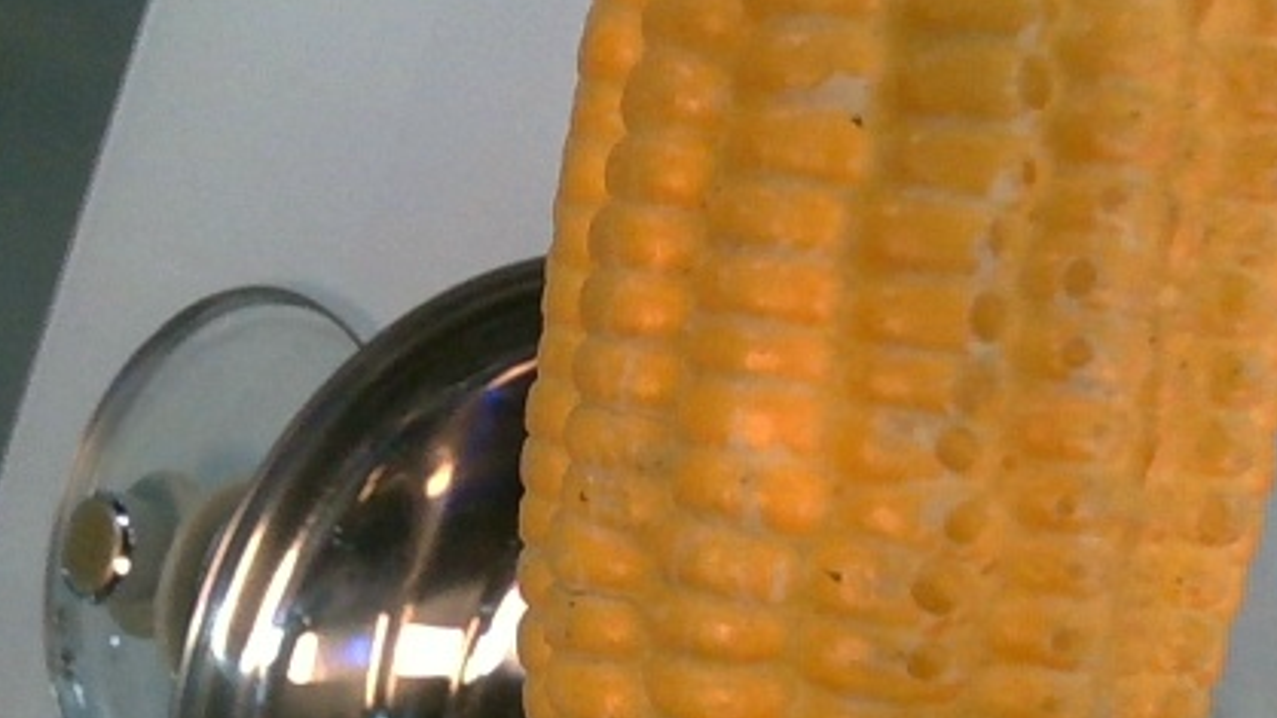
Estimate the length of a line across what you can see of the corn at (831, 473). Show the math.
True size: about 4.3 cm
Edges: (529, 433), (1256, 531)
Size in pixels = sqrt((1256 - 529)^2 + (531 - 433)^2) = 734 px
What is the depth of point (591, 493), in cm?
7.0
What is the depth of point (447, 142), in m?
0.475
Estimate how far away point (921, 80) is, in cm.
6.3
